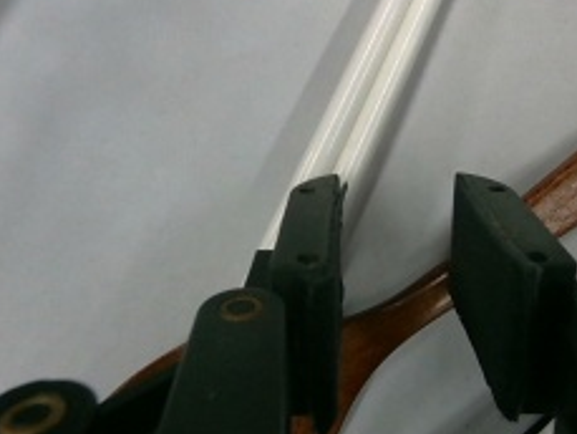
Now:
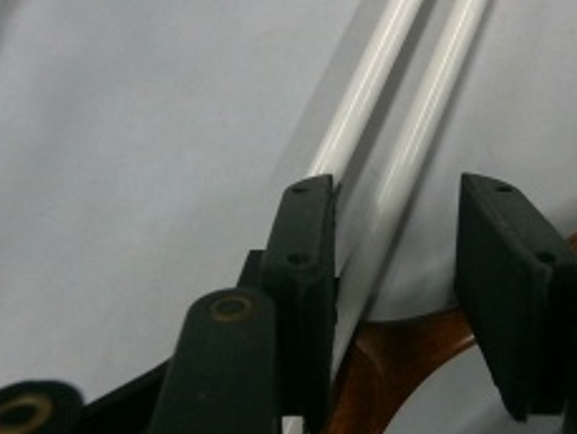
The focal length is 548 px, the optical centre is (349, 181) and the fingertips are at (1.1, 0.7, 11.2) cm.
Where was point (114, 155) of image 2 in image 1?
[87, 169]
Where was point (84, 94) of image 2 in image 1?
[60, 109]
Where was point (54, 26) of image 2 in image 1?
[34, 43]
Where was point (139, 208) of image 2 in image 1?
[110, 220]
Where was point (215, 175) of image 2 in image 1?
[186, 191]
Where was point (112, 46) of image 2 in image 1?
[90, 64]
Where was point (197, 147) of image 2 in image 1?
[169, 164]
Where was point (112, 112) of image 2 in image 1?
[87, 127]
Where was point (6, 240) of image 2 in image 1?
out of view
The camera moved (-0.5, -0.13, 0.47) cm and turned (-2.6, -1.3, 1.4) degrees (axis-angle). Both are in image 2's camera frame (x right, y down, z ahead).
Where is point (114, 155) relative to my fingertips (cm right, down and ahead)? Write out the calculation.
Same point in image 1: (87, 169)
Lens distortion: small, but the shift is too small to rely on once the turn is undone
Estimated depth ≈ 11.9 cm
Right of the camera = (x − centre x) × depth ÷ focal length = (114 − 349) × 11.9 ÷ 548 = -5.1 cm
Down from the camera = (y − centre y) × depth ÷ focal length = (155 − 181) × 11.9 ÷ 548 = -0.6 cm
From the fingertips = (right, down, depth) − fingertips = (-5.1, -0.6, 11.9) − (1.1, 0.7, 11.2) = (-6.2, -1.3, 0.7) cm
Is that point where the fingertips would close? no
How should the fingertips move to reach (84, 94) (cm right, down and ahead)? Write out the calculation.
Same point in image 1: (60, 109)
Lens distortion: small, but the shift is too small to rely on once the turn is undone
Estimated depth ≈ 11.9 cm
Right of the camera = (x − centre x) × depth ÷ focal length = (84 − 349) × 11.9 ÷ 548 = -5.8 cm
Down from the camera = (y − centre y) × depth ÷ focal length = (94 − 181) × 11.9 ÷ 548 = -1.9 cm
From the fingertips = (right, down, depth) − fingertips = (-5.8, -1.9, 11.9) − (1.1, 0.7, 11.2) = (-6.9, -2.6, 0.7) cm
Is that point where the fingertips would close? no
